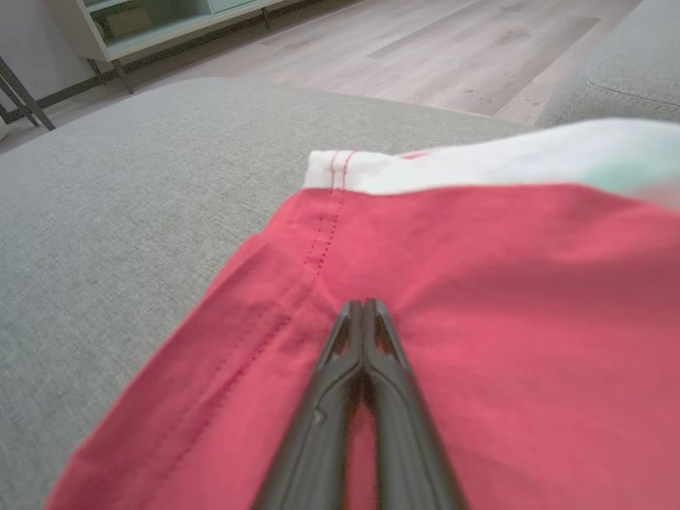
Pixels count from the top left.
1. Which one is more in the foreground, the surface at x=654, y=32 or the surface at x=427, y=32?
the surface at x=654, y=32
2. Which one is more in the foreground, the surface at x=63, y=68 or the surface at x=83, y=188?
the surface at x=83, y=188
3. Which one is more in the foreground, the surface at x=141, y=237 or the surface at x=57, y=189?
the surface at x=141, y=237
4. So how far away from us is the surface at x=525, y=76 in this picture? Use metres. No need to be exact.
1.21 m
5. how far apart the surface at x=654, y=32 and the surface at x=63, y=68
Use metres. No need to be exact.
2.33 m
